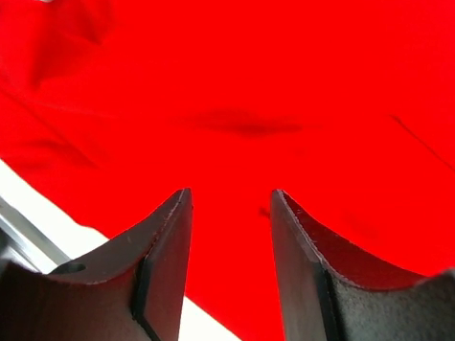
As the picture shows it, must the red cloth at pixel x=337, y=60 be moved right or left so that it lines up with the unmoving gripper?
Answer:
Left.
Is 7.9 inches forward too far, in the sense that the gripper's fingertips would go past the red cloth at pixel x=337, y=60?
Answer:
Yes.
